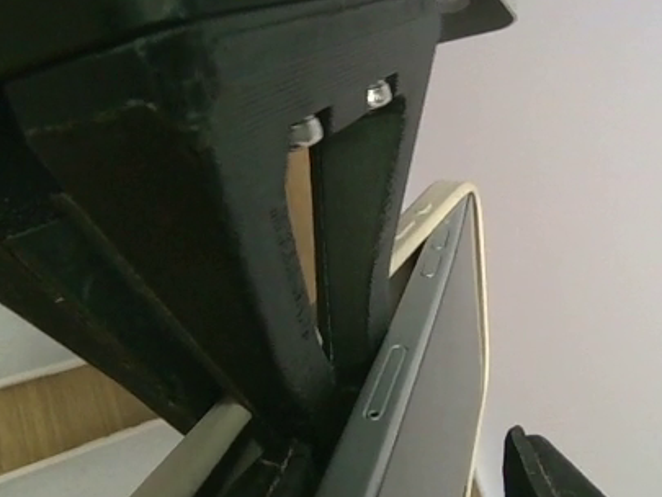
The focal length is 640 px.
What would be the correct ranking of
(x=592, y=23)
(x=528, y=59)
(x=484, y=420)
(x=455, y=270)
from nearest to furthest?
(x=455, y=270)
(x=592, y=23)
(x=528, y=59)
(x=484, y=420)

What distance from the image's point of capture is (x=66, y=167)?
0.062m

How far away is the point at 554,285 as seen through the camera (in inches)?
20.60

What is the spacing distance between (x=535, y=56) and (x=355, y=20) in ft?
1.596

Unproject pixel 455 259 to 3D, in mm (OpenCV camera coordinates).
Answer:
(29, 2, 147)

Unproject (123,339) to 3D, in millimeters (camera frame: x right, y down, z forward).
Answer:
(-27, 12, 86)

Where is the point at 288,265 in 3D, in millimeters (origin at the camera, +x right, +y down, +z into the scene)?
(-5, 2, 77)

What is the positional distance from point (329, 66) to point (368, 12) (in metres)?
0.013

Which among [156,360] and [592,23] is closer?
[156,360]

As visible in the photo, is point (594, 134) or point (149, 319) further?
point (594, 134)

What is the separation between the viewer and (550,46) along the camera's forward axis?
0.509 m

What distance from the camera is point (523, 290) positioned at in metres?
0.540

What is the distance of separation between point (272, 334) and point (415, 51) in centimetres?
5.0

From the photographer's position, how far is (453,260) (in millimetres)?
145

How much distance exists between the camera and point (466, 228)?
0.165 metres

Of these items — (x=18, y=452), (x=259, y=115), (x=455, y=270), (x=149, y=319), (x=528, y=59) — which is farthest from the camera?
(x=528, y=59)

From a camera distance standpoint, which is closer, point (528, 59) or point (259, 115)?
point (259, 115)

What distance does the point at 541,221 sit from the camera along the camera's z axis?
52.5 cm

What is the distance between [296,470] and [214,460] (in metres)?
0.011

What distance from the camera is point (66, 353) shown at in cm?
30.7

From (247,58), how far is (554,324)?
51.3cm

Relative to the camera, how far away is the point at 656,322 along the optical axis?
1.569ft
